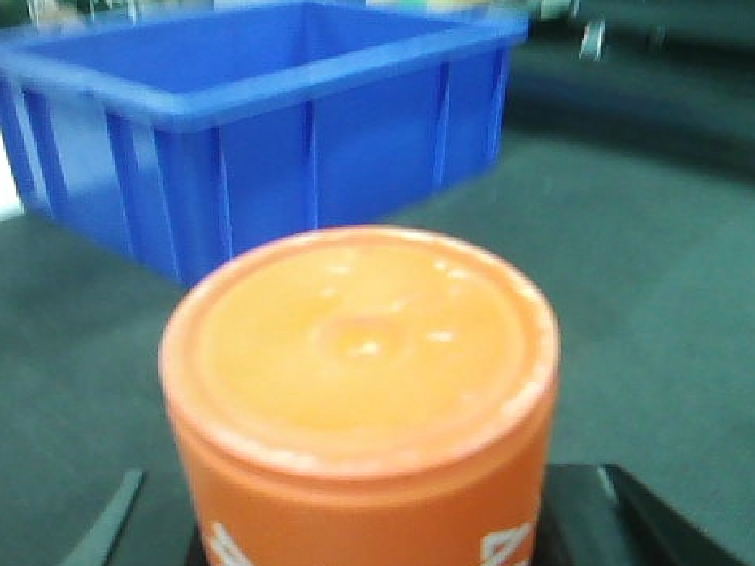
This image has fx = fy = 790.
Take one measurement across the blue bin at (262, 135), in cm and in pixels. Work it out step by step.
True size: about 53.3 cm
Edges: (11, 168), (502, 105)
Apparent size = sqrt((502 - 11)^2 + (168 - 105)^2) = 495 px
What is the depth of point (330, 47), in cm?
104.7
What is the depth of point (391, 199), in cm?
84.2
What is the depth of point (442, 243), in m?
0.104
